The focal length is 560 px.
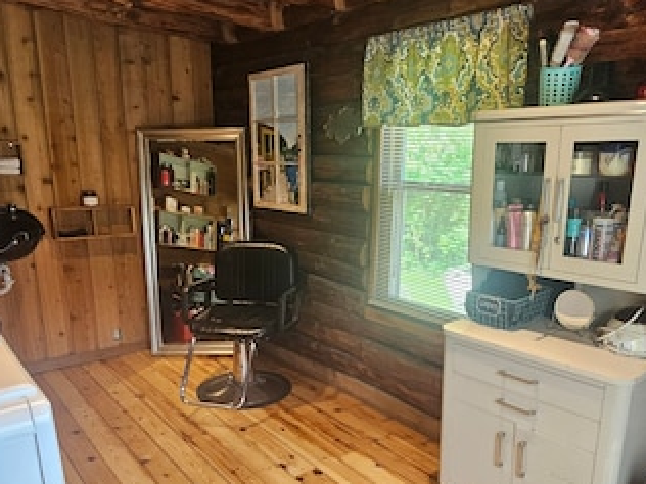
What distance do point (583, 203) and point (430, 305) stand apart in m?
1.13

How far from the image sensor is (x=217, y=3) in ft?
11.2

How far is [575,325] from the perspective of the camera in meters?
2.00

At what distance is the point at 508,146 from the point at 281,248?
1692 millimetres

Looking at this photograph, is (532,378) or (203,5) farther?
(203,5)

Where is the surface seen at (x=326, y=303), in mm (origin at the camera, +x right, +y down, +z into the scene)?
(29, 402, 3482)

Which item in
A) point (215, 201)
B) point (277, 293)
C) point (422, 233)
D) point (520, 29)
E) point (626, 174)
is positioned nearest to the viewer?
point (626, 174)

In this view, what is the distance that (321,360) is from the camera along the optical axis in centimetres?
359

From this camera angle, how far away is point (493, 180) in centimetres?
212

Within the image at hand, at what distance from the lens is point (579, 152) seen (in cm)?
185

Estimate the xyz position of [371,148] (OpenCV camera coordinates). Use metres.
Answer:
(0.26, -0.47, 3.04)

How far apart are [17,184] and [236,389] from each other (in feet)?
6.04

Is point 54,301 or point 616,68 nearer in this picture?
point 616,68

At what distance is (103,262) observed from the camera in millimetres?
4029

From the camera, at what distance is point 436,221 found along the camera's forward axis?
282cm

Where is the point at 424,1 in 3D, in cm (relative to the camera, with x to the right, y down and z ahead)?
(48, -107, 272)

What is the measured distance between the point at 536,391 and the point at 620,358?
0.96ft

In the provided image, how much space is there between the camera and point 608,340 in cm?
182

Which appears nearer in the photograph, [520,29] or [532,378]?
[532,378]

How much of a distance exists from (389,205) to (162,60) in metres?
2.11

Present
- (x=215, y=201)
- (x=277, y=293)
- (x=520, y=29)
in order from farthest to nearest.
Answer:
(x=215, y=201) → (x=277, y=293) → (x=520, y=29)

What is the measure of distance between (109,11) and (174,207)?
123 centimetres

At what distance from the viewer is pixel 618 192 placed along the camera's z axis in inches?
70.5
